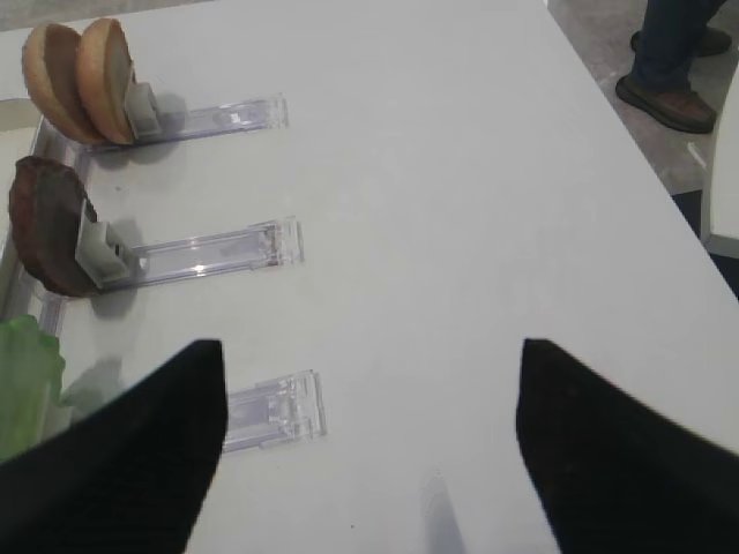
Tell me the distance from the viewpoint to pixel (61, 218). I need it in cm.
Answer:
~32.7 cm
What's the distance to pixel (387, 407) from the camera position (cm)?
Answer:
~31.6 cm
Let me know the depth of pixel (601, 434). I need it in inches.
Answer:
~3.4 in
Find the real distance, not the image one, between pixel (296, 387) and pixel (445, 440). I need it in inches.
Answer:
~3.5 in
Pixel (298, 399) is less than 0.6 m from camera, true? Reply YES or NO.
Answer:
YES
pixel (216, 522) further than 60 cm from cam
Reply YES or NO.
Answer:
NO
